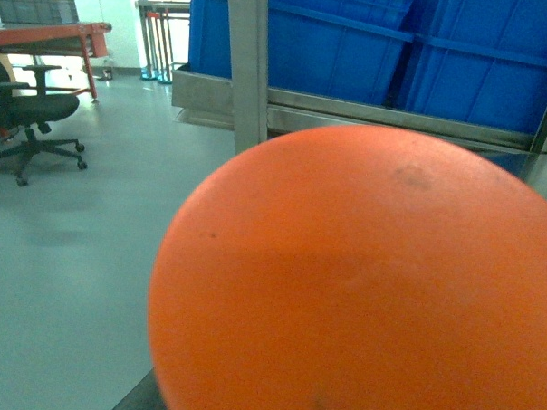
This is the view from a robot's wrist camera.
Guess how far the point at column 330, row 8 is from the lens. Give it in centimetres.
Answer: 75.3 cm
Compute the depth of the point at column 273, row 290 in camera coordinates. Give it in centimetres.
Answer: 6.3 cm
Compare the point at column 354, row 244 with the point at column 264, row 61: which one is closer to the camera?
Answer: The point at column 354, row 244
What's the camera depth reading for the point at column 399, row 296, in centimetres?
Answer: 6.1 cm
In this photo, does the point at column 417, row 303 lie less than 10 cm from the point the shot was taken from?
Answer: Yes
